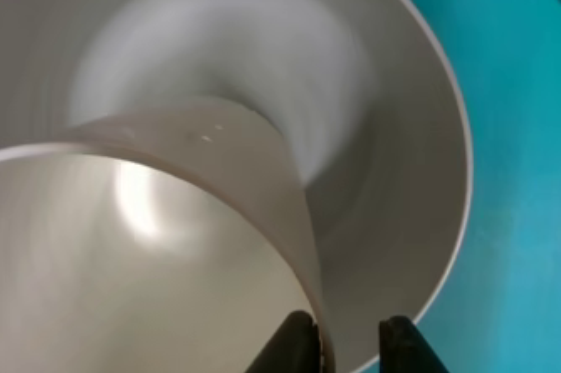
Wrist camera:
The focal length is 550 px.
Q1. If we only count the gripper's forward direction, how far is the grey-green bowl at (247,27) from the fingertips, in centimetres? No need to be exact.
A1. About 8 cm, forward only.

Q2. Give the up/down error between the gripper's forward axis and the grey-green bowl at (247,27), measured in the wrist camera view. Use centimetres. No need to be exact.
A2. That's 4 cm up, gripper frame.

Q3. The grey-green bowl at (247,27) — left of the gripper or not?
A3. yes

